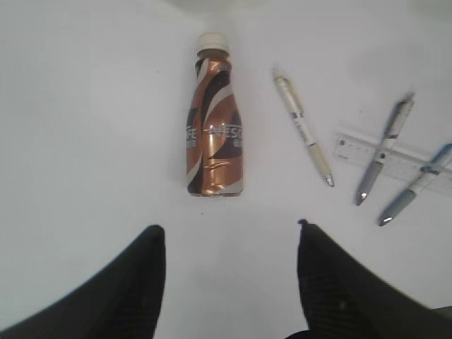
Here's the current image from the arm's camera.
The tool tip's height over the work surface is 10.4 inches.
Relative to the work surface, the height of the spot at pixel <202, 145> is 2.1 inches.
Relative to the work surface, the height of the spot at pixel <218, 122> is 2.2 inches.
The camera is 15.1 inches above the work surface.
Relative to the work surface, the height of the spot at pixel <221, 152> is 2.3 inches.
